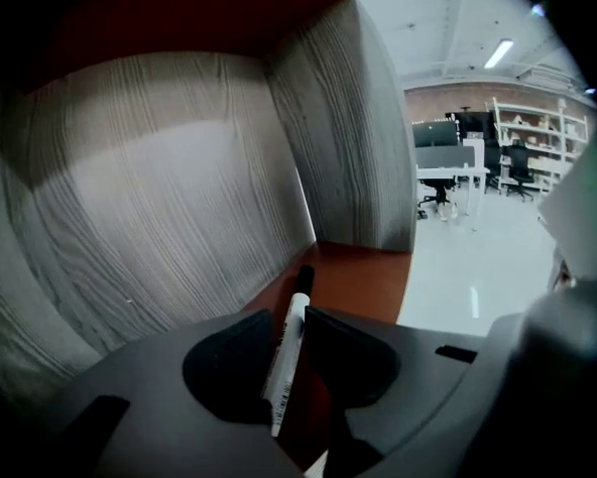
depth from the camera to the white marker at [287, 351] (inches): 4
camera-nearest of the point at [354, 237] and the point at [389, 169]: point at [389, 169]
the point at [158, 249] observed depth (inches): 3
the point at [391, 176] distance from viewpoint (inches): 5
